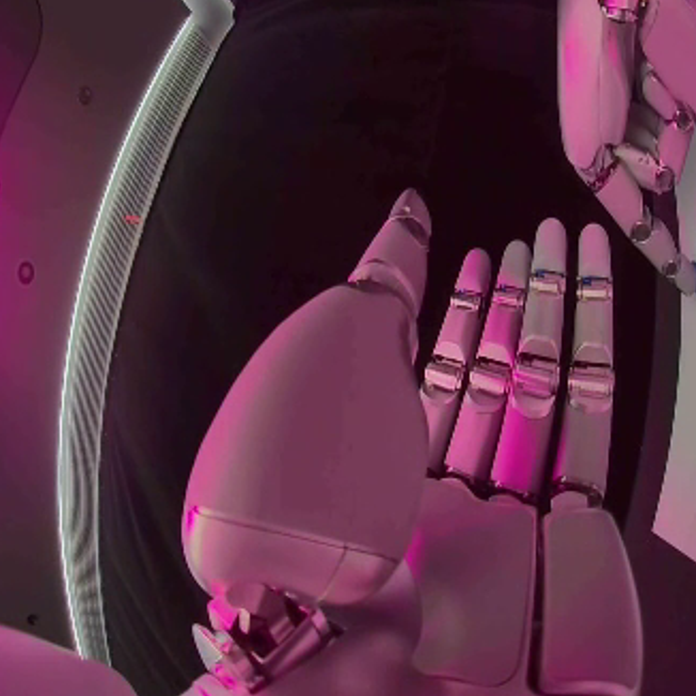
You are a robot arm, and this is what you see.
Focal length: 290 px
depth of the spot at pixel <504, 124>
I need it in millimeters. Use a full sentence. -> The camera is separated from the spot at pixel <504, 124> by 438mm.
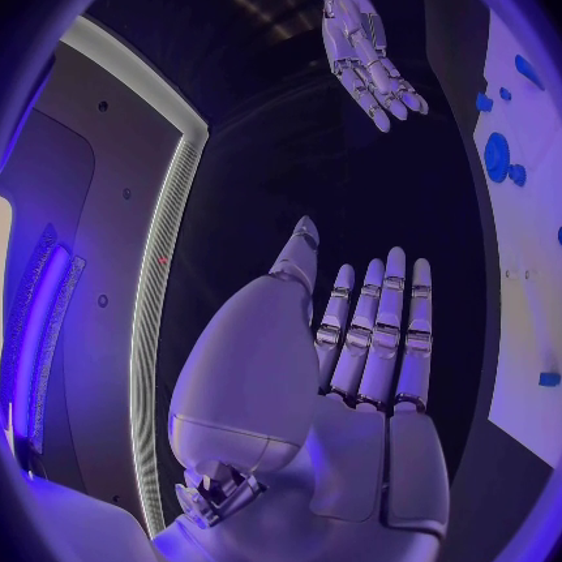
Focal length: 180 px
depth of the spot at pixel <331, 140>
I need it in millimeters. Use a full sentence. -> The camera is separated from the spot at pixel <331, 140> by 622mm.
